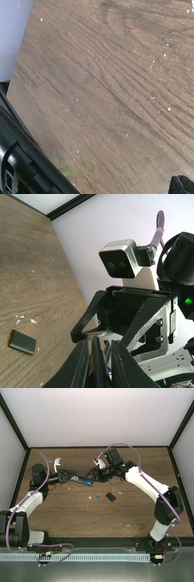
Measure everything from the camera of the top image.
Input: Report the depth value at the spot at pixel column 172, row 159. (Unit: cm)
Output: 32.4
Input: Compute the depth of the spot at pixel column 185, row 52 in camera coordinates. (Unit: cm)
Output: 31.3
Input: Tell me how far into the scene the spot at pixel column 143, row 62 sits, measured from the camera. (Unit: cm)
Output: 35.6
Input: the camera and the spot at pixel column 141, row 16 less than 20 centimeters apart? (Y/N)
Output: N.
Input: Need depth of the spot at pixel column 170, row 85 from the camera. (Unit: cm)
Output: 32.7
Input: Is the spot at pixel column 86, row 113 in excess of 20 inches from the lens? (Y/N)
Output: N.
